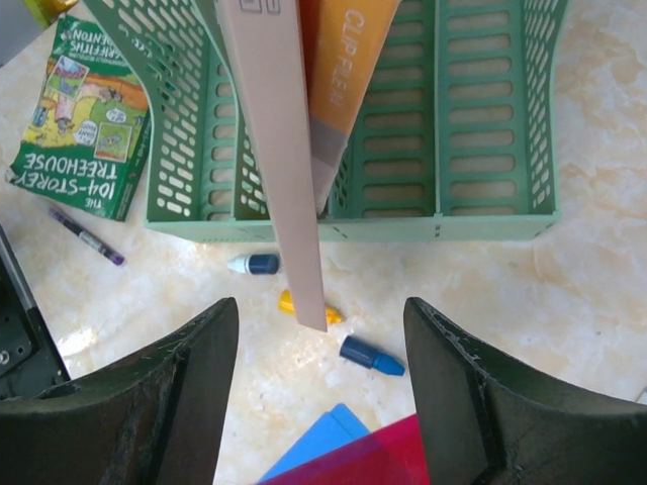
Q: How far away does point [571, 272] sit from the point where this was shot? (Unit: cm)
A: 36.7 cm
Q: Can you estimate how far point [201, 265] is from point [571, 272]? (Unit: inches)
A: 13.7 in
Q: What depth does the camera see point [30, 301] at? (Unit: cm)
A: 49.7 cm
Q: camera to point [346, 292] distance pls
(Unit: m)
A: 0.411 m
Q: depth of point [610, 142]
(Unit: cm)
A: 37.3 cm
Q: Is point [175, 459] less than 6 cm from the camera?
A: no
